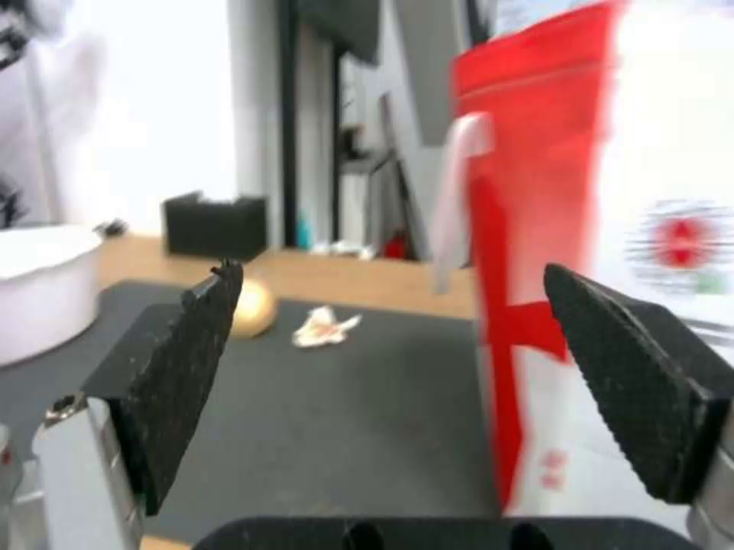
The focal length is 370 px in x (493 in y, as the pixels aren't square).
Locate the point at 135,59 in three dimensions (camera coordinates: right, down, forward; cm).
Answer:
(-56.3, -38.3, 90.9)

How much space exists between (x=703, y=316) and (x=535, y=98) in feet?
0.44

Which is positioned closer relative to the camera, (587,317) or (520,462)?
(587,317)

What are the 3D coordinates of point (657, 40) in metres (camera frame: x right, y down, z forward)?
(0.159, -0.093, 0.202)

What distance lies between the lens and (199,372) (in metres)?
0.10

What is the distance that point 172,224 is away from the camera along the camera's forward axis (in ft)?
2.75

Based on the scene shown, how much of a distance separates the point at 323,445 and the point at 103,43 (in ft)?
3.20

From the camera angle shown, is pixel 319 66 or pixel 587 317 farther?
pixel 319 66

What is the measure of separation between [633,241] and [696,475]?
6.70 inches

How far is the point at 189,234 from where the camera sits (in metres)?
0.83

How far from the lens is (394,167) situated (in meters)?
2.86

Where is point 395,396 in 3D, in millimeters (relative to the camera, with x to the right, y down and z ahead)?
(35, 116, 448)

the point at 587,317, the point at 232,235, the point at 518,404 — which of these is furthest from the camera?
the point at 232,235

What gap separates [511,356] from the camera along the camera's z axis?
270mm

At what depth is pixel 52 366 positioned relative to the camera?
1.549 feet

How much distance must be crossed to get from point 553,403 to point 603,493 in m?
0.05

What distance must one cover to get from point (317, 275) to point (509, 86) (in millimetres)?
572

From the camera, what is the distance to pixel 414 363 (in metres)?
0.51

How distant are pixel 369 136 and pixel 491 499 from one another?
2.75m

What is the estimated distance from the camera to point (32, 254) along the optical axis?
1.988 feet

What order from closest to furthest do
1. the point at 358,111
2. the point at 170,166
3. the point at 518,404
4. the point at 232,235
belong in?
1. the point at 518,404
2. the point at 232,235
3. the point at 170,166
4. the point at 358,111

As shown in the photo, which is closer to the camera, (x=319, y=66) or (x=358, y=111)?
(x=319, y=66)

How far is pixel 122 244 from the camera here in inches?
36.07
